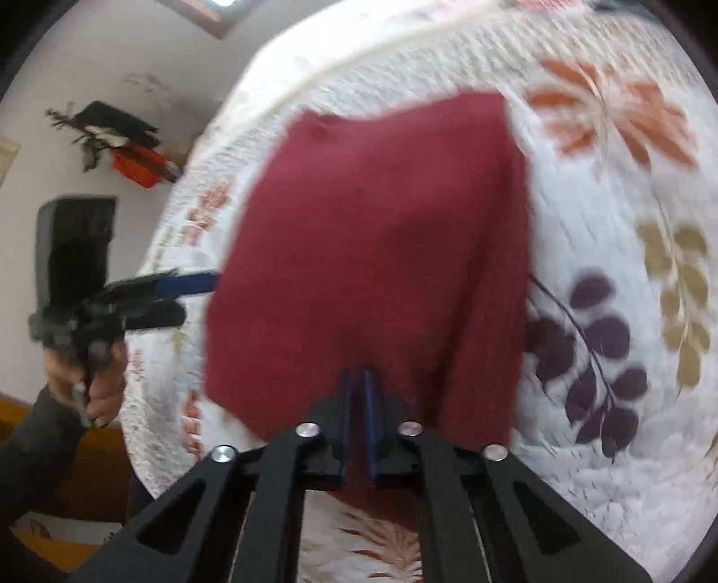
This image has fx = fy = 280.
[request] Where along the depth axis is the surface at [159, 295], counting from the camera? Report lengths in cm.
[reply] The camera is 21.4 cm from the surface at [159, 295].
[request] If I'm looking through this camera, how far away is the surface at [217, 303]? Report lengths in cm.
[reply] Looks like 22.3 cm.
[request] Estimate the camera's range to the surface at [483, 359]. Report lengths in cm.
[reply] The camera is 12.2 cm from the surface at [483, 359].
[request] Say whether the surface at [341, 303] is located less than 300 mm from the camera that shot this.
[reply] yes
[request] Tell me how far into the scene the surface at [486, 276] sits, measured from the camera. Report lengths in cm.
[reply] Somewhere near 13.4 cm.
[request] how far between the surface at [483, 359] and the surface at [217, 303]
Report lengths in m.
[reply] 0.213 m or so.
